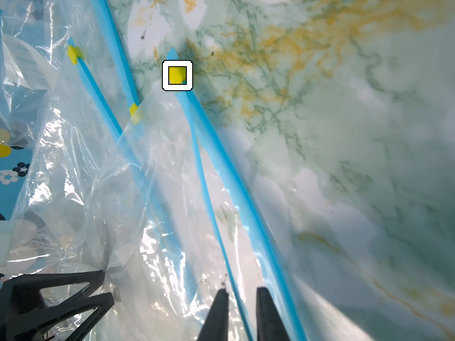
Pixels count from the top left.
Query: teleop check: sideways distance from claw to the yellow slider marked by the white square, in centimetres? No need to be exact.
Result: 4 centimetres left.
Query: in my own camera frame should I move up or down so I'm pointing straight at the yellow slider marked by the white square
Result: Up.
